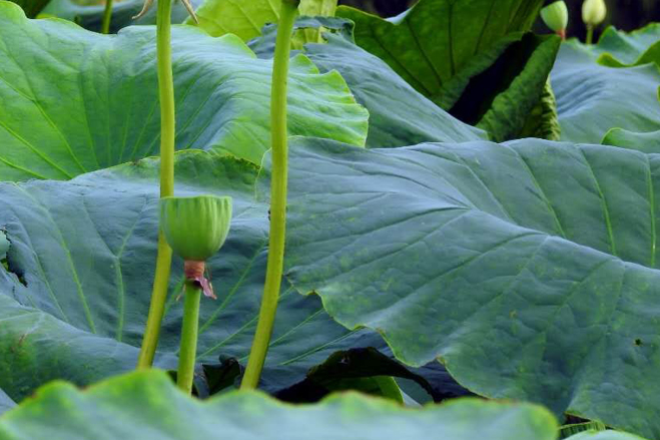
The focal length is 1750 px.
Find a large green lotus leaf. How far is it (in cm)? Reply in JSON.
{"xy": [90, 274], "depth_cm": 122.0}
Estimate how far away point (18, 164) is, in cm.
149.7
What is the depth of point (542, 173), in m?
1.22
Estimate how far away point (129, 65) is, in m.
1.55
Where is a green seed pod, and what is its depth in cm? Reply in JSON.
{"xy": [195, 224], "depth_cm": 94.7}
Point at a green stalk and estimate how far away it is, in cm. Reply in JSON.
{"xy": [165, 174], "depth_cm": 102.3}
